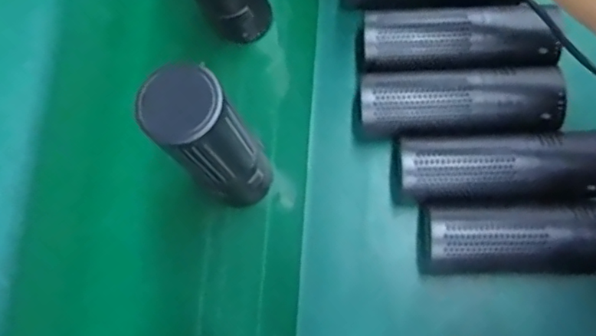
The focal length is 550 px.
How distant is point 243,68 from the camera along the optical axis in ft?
1.720

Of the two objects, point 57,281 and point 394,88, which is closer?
point 394,88

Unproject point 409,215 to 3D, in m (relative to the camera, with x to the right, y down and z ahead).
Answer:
(0.094, 0.040, 0.455)

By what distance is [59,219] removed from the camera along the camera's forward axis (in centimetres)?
49.2

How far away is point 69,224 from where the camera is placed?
488mm

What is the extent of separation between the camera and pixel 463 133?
421 millimetres

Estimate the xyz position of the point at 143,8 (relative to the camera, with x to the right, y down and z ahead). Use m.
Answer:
(-0.146, -0.153, 0.544)

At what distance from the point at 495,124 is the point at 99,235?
33.7cm

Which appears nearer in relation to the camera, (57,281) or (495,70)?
(495,70)

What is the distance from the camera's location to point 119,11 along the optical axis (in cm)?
54.5

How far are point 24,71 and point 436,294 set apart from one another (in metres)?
0.444

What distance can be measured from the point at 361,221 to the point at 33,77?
35.1 centimetres

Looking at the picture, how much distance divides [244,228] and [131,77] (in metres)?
0.169

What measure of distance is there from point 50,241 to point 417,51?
0.347m

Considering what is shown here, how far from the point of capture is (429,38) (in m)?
0.439

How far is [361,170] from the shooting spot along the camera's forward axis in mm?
473

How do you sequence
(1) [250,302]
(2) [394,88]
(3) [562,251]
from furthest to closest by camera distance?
(1) [250,302]
(2) [394,88]
(3) [562,251]

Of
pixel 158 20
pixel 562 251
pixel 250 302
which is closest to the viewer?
pixel 562 251

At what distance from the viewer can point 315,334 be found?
0.447 m

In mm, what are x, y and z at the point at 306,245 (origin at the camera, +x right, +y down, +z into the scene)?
(8, 65, 463)

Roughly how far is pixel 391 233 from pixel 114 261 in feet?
0.757

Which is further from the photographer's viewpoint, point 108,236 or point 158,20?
point 158,20

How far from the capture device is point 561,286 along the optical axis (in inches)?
16.76
